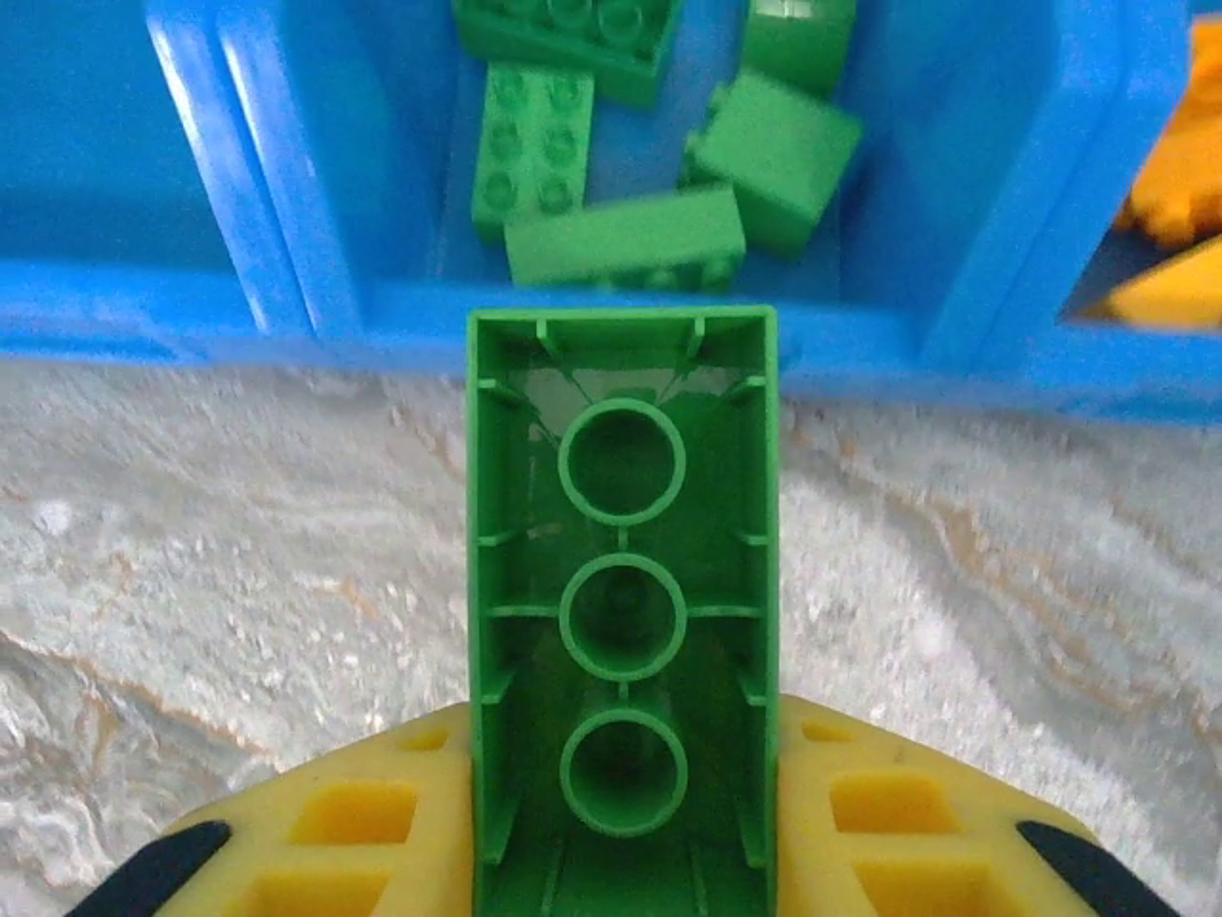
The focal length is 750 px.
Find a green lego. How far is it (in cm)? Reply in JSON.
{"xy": [625, 612], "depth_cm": 8.9}
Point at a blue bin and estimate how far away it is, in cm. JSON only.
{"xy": [430, 314], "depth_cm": 17.3}
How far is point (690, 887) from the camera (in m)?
0.079
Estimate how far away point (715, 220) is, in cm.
20.1
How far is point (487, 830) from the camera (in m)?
0.076
